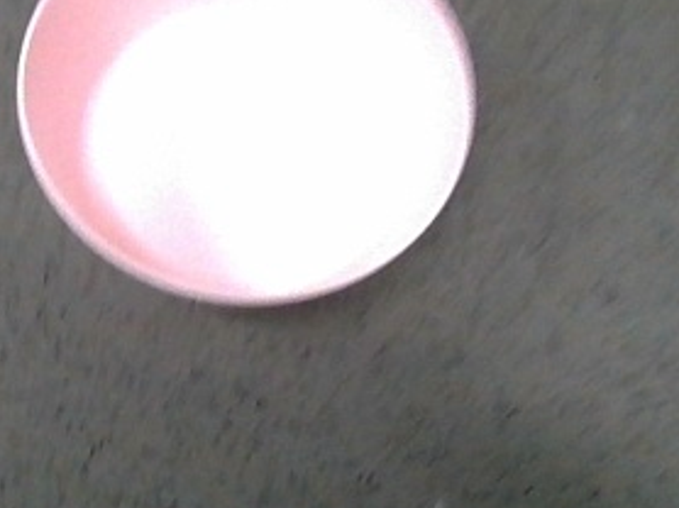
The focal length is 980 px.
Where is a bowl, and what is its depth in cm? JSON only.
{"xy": [250, 76], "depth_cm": 30.4}
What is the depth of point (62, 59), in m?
0.27
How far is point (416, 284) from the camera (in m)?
0.29
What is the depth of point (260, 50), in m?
0.30
